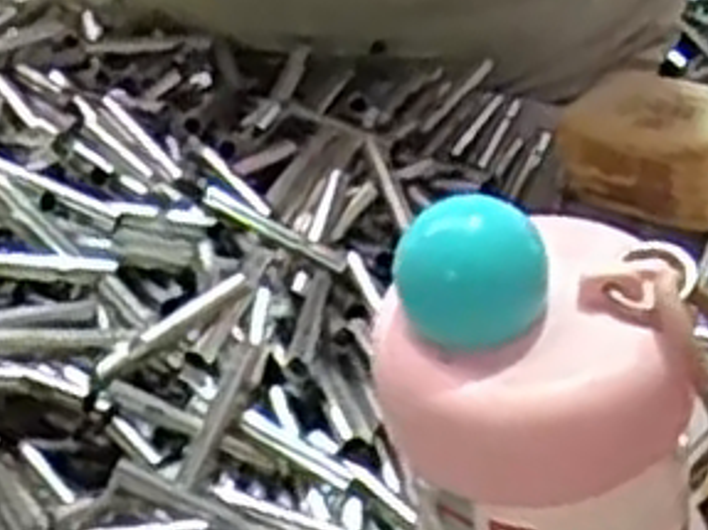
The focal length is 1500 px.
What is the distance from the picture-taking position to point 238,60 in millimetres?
757

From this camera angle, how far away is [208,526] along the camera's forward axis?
0.51m

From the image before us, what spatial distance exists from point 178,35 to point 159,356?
0.829ft

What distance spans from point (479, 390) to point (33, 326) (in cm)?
20.9

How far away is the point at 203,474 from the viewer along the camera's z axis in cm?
53.9

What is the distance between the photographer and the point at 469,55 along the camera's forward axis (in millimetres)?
766

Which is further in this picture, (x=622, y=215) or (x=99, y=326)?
(x=622, y=215)

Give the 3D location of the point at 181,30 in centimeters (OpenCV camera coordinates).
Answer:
(-8.9, -12.1, 77.7)

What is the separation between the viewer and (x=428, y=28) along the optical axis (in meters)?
0.73

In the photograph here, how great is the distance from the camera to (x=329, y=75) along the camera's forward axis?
0.78 m

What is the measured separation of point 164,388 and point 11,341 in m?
0.06

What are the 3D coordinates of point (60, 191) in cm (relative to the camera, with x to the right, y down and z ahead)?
(-11.5, -2.9, 59.6)

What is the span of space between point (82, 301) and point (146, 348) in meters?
0.04

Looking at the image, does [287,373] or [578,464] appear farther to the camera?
[287,373]

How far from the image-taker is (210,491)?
531mm

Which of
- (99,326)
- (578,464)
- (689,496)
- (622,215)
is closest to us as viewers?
(578,464)

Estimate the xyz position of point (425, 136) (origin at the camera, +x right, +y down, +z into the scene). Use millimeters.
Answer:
(34, -61, 714)

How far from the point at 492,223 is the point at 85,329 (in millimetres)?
198

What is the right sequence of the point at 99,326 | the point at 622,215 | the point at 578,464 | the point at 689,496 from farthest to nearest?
the point at 622,215 → the point at 99,326 → the point at 689,496 → the point at 578,464

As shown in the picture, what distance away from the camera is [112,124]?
2.169 ft

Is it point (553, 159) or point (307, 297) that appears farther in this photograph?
point (553, 159)

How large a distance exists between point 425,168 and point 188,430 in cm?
18.6

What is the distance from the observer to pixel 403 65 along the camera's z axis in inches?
30.33
